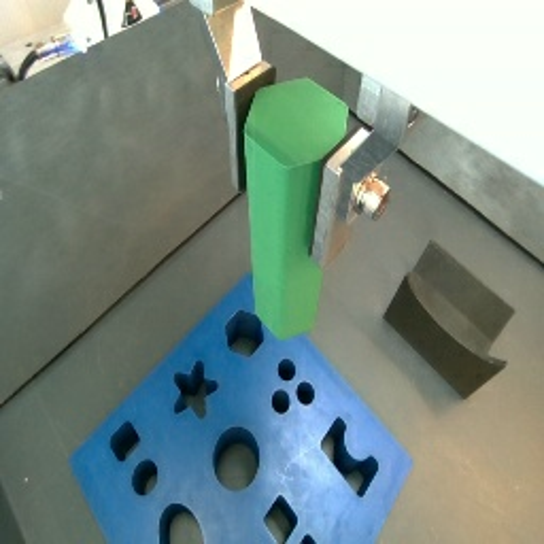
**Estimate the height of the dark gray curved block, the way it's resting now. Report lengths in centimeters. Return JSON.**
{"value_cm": 6.5}

